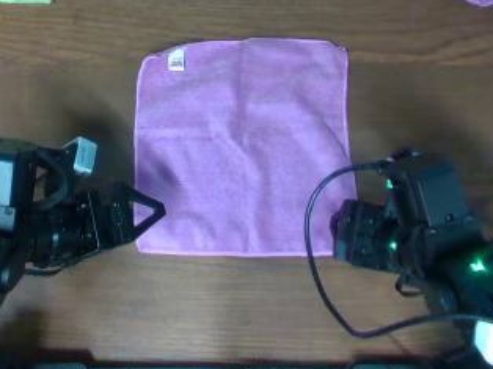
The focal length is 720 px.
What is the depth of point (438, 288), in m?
0.591
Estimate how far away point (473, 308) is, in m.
0.562
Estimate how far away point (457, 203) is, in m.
0.634
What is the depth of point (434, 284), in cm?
59.5
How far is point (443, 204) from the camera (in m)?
0.632
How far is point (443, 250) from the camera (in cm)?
63.3
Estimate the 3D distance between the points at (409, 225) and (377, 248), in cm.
9.4
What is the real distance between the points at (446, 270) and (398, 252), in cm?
11.6
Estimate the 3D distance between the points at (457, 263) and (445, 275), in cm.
1.5
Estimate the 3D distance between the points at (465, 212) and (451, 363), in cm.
17.0
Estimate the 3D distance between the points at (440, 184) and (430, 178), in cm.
1.1
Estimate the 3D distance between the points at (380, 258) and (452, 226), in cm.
12.9
